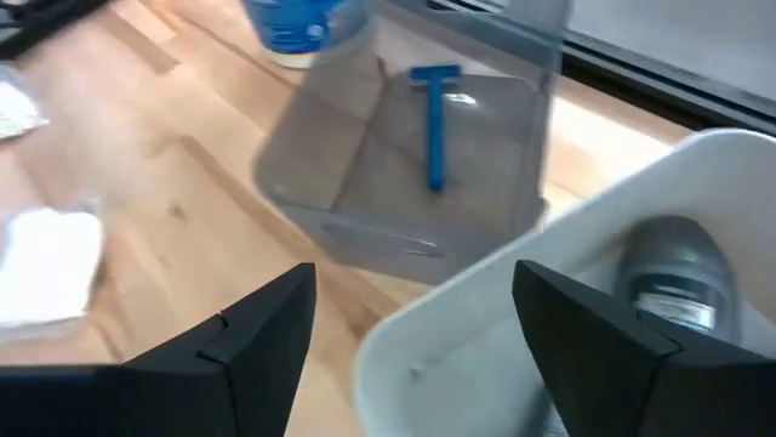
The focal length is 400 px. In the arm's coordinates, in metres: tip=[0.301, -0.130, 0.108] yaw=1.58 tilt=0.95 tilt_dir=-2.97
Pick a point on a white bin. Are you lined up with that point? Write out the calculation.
White bin: pixel (449, 380)
Where the gripper would land if lowered vertically: (454, 371)
Error right in the picture ~ -0.003 m
Error up in the picture ~ -0.004 m
Picture right, in the arm's axes = (cos(yaw), sin(yaw)) = (cos(1.58), sin(1.58)) = (-0.009, 1.000)
Picture up, in the arm's axes = (-sin(yaw), cos(yaw)) = (-1.000, -0.009)
Move = error right * picture right + error up * picture up = -0.003 * (-0.009, 1.000) + (-0.004) * (-1.000, -0.009) = (0.004, -0.003) m
Target = tip + move = (0.301, -0.130) + (0.004, -0.003) = (0.305, -0.133) m
Distance to move = sqrt(0.004**2 + (-0.003)**2) = 0.005 m
Lined up (within 0.02 m)? 0.005 < 0.02, so yes
